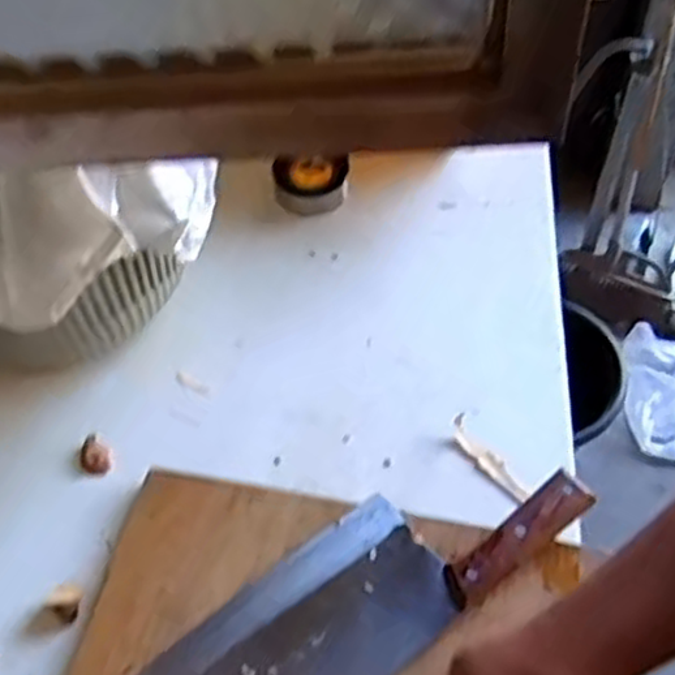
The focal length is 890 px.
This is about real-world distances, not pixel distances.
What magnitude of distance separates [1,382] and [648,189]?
144.3 centimetres

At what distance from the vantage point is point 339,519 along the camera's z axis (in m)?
0.61

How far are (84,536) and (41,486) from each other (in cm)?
5.1

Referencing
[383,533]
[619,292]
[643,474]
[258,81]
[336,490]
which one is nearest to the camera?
[258,81]

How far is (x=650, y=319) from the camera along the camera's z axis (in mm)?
1670

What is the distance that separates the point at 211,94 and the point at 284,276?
1.594 ft

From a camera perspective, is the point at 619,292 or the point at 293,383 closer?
the point at 293,383

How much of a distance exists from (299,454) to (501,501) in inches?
6.02

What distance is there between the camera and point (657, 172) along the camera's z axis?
68.49 inches

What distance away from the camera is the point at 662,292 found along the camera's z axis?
165.4 centimetres

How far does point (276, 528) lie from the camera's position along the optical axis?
0.61 meters

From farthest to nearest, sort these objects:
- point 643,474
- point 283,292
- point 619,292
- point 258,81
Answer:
point 619,292
point 643,474
point 283,292
point 258,81

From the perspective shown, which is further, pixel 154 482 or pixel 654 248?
pixel 654 248

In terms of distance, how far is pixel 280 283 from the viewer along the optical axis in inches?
28.84

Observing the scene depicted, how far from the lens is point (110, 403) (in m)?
0.70

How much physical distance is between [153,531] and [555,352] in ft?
1.12

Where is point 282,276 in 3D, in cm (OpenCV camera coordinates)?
(-4.5, -5.0, 73.3)

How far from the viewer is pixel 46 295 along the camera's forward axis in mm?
571

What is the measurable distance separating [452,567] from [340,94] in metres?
0.40

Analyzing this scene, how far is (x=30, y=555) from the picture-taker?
683 millimetres

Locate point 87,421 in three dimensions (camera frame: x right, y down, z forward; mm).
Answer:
(-196, 66, 702)

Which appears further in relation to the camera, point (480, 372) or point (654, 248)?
point (654, 248)

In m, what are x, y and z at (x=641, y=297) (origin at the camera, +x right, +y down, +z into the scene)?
(0.571, -0.075, 1.662)
